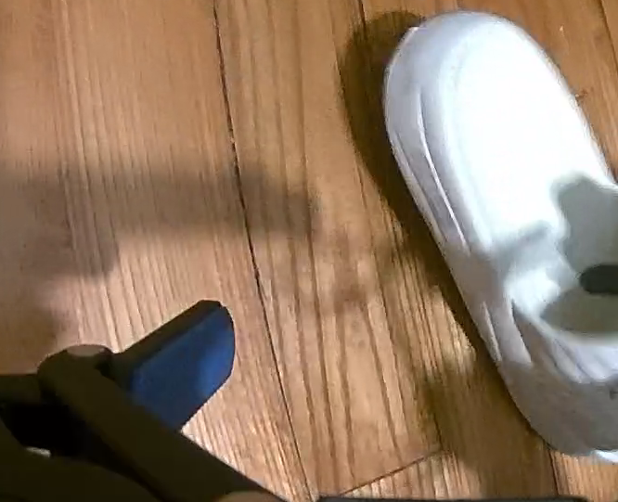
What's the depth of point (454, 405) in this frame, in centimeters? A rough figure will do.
About 30 centimeters.
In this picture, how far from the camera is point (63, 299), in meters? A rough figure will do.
About 0.21 meters.
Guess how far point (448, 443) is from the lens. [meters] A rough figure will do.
About 0.29 meters.
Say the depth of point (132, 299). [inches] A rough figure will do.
About 9 inches.
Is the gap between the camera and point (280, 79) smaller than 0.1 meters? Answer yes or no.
No.
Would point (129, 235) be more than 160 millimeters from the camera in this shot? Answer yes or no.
Yes.
